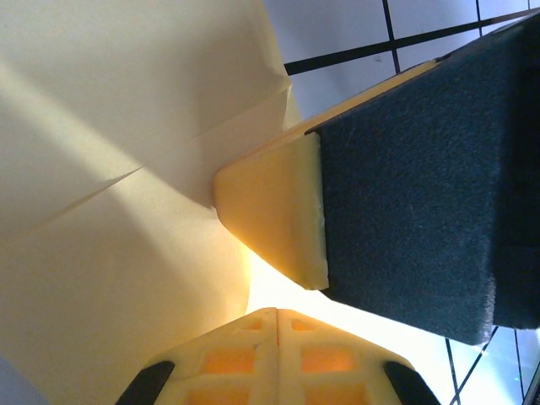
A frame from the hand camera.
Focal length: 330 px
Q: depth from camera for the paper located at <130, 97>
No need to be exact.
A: 79 mm
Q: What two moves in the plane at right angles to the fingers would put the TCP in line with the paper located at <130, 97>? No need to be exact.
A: 35 mm left, 60 mm up
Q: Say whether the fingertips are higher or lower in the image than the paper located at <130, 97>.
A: lower
